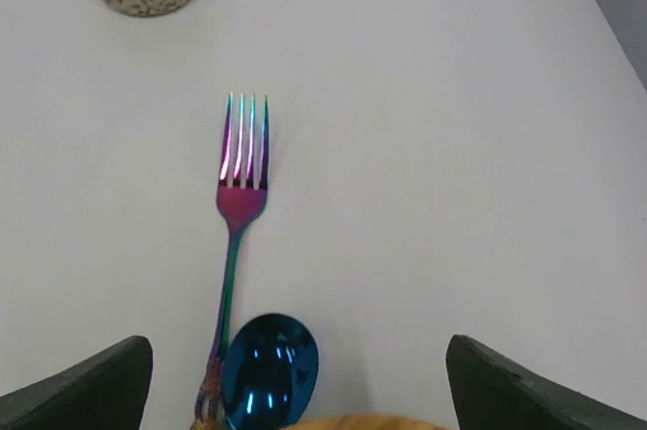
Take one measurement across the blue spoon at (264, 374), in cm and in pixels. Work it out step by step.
Actual size ≈ 4.3 cm
Endpoints: (222, 394), (317, 351)
Size in the image = √((317 - 222)² + (394 - 351)²) = 104 px
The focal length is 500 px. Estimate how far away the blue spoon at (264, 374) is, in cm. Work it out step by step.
Depth = focal length × actual size / size in the image = 500 × 4.3 / 104 = 20.7 cm
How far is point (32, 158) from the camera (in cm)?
26.3
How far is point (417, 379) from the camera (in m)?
0.225
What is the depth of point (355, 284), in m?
0.244
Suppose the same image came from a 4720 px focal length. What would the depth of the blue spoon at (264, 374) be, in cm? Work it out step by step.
Depth = focal length × actual size / size in the image = 4720 × 4.3 / 104 = 195.2 cm
